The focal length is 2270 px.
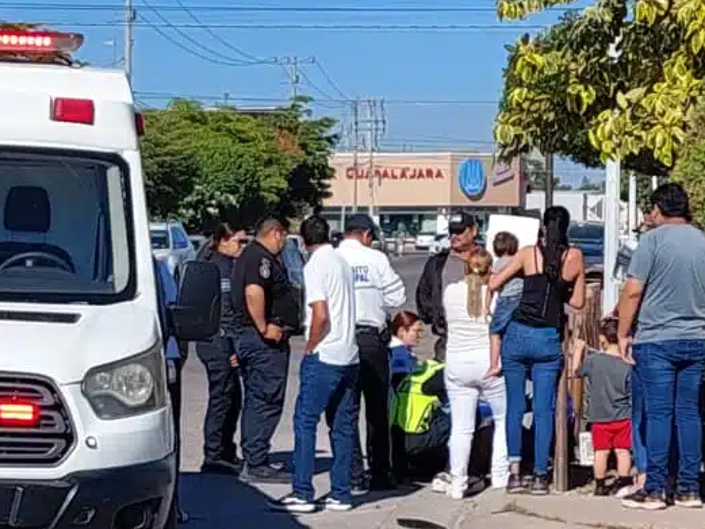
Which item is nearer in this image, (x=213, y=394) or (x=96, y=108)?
(x=96, y=108)

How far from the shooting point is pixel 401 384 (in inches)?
597

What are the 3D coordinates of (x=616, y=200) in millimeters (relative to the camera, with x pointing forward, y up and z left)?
(30470, 826, -3432)

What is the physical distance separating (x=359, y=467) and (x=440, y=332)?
103 centimetres

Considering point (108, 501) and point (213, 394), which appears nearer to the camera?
point (108, 501)

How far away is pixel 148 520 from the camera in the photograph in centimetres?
929

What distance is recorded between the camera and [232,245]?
1637 centimetres

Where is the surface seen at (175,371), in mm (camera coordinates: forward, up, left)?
(13528, -637, 1054)

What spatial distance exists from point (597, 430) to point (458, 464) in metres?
0.90

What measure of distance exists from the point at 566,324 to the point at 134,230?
4812mm

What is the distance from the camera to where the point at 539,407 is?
47.0 feet

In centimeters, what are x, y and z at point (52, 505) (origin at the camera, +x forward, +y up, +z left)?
(896, -96, 119)

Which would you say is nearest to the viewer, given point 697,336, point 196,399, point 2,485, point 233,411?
point 2,485

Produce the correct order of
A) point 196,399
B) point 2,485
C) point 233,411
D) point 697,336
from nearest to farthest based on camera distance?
1. point 2,485
2. point 697,336
3. point 233,411
4. point 196,399

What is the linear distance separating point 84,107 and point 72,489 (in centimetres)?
197

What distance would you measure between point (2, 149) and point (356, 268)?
4.35 metres

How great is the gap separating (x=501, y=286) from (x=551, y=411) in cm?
99

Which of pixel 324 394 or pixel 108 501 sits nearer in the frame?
pixel 108 501

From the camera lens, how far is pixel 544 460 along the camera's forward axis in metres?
14.4

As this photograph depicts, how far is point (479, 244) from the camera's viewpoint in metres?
15.0

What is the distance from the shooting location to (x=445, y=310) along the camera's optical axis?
1417 cm

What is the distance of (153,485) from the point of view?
9288 millimetres

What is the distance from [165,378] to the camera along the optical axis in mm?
9558
